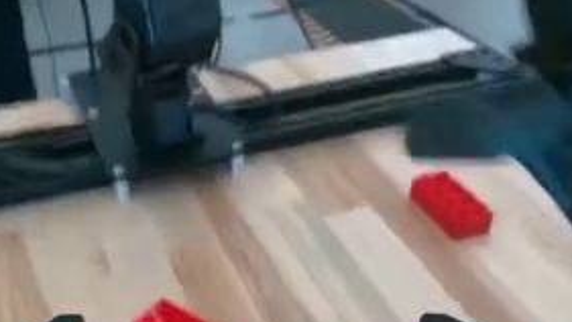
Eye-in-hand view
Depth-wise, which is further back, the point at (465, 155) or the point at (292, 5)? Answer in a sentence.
Between the point at (465, 155) and the point at (292, 5), the one lying at greater depth is the point at (292, 5).
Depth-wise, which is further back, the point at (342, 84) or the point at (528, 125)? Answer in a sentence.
Between the point at (342, 84) and the point at (528, 125), the one lying at greater depth is the point at (342, 84).
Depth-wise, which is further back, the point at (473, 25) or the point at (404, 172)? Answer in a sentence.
Between the point at (473, 25) and the point at (404, 172), the one lying at greater depth is the point at (473, 25).
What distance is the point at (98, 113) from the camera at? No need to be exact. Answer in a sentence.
Seen from the camera, the point at (98, 113) lies at a depth of 24 inches.
